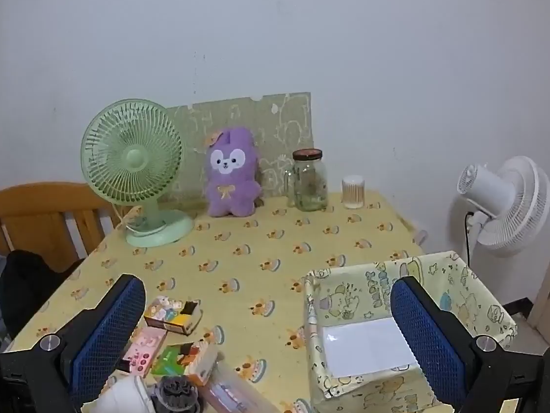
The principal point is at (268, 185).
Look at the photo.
Prompt: What are the coordinates, in metres, of the purple plush toy in a camera-centered frame with axes x forward, y right, z down?
Response: (0.729, -0.083, -0.007)

